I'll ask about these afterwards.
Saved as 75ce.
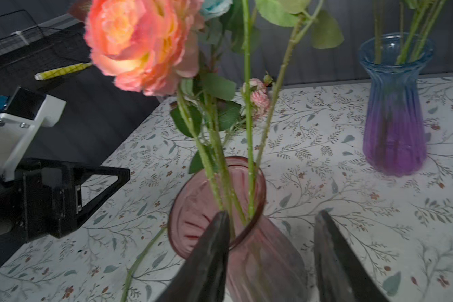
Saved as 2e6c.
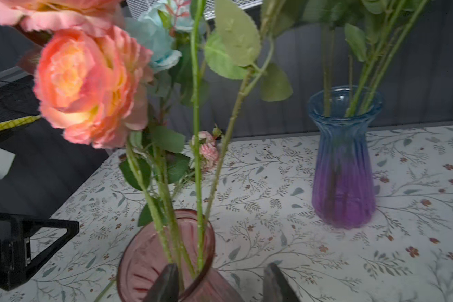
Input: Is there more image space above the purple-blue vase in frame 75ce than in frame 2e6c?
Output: No
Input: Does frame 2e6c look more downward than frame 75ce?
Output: No
